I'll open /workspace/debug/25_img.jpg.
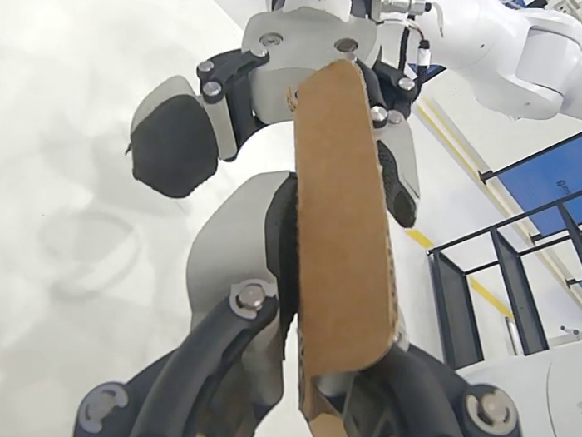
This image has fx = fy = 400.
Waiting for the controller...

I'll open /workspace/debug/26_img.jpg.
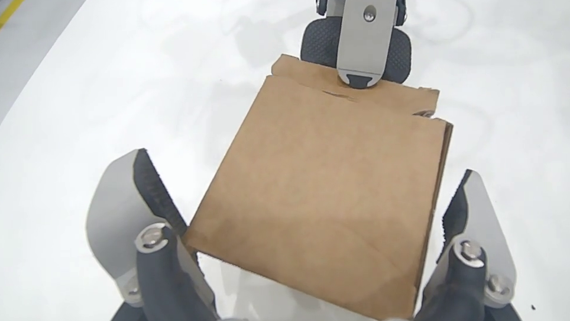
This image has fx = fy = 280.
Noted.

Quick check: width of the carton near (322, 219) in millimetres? 86 millimetres
